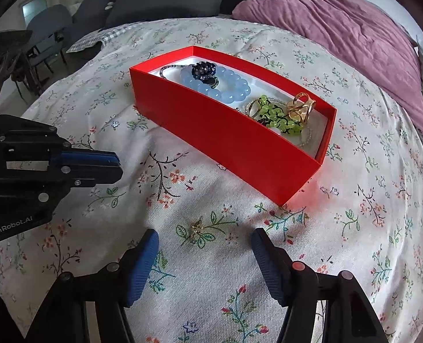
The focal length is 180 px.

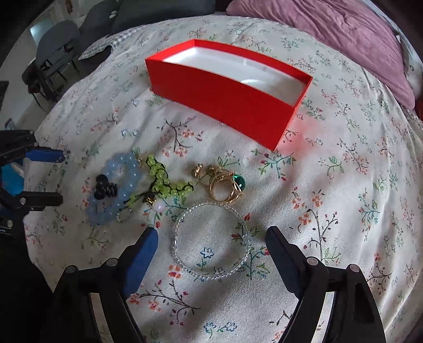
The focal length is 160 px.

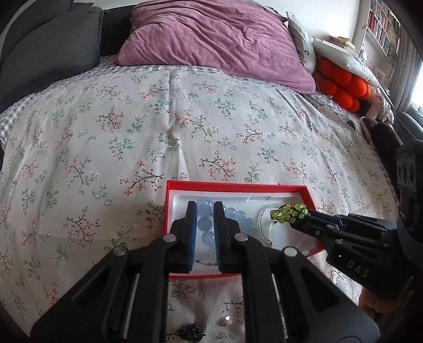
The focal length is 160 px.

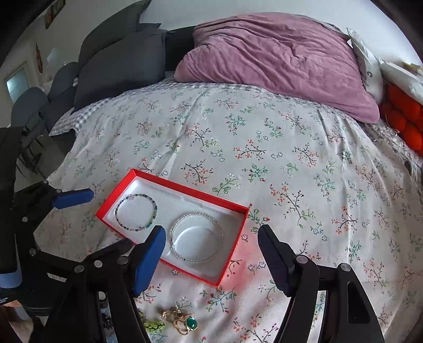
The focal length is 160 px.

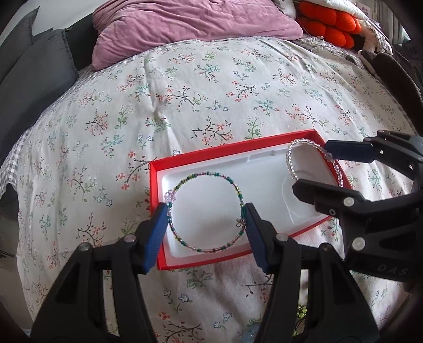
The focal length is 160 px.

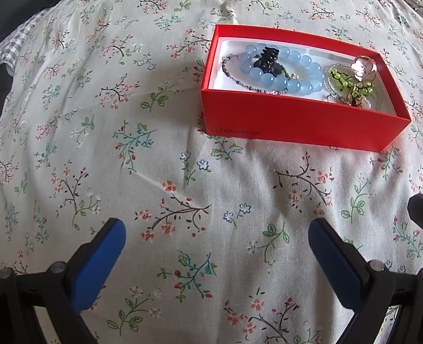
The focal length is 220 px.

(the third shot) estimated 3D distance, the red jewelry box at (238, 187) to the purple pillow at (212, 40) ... 52 cm
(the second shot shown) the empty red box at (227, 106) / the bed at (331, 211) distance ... 14 cm
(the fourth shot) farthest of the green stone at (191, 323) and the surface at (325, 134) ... The surface at (325, 134)
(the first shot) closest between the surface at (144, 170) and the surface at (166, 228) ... The surface at (166, 228)
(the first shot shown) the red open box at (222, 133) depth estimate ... 12 cm
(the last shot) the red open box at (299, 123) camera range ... 15 cm
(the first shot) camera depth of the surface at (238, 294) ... 9 cm
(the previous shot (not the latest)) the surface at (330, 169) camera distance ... 13 cm
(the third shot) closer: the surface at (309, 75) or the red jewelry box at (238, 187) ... The red jewelry box at (238, 187)
